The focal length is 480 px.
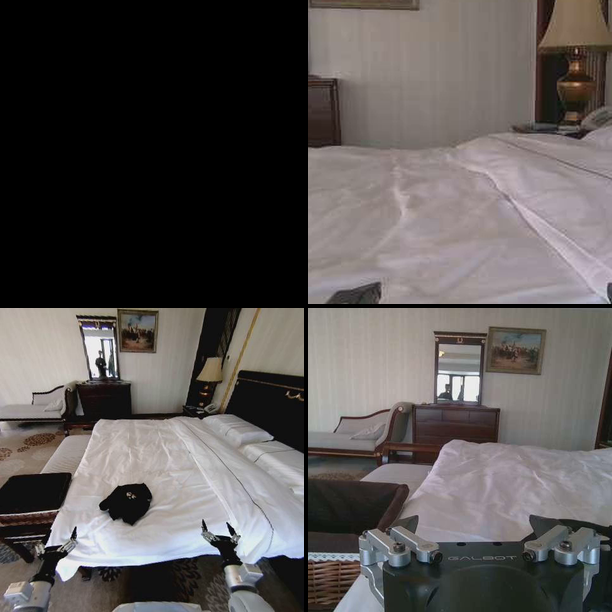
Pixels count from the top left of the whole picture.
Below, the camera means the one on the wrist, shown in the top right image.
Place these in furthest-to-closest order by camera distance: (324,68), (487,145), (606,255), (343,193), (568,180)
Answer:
(324,68)
(487,145)
(343,193)
(568,180)
(606,255)

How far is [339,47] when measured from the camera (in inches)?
138.59

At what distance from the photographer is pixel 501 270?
636mm

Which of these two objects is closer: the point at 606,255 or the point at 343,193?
the point at 606,255

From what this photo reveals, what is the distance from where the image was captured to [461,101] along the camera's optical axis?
3.743 meters

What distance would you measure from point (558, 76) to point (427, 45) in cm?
102.8

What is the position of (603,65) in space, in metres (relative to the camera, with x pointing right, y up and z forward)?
(0.816, 0.488, 2.723)

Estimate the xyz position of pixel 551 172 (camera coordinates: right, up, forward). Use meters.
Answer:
(0.194, -0.044, 1.012)

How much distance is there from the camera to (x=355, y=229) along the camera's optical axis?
82.8 centimetres

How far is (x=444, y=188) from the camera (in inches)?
42.94

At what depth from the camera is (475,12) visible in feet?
12.057

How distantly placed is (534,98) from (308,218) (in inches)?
123.74

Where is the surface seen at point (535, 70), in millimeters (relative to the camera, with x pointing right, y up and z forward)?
(593, 636, 3794)

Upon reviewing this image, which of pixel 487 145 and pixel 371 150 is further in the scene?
pixel 371 150

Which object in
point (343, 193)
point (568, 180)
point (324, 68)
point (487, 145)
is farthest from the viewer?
point (324, 68)

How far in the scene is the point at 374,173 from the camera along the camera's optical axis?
4.392 ft

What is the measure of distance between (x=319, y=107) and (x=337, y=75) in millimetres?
504

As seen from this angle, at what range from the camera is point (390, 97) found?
3.639 metres

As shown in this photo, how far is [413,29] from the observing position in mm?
3606

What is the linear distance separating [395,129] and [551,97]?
48.27 inches

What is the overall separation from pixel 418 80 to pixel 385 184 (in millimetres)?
2535

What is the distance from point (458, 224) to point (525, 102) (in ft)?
10.180

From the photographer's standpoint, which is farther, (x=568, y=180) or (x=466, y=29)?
(x=466, y=29)
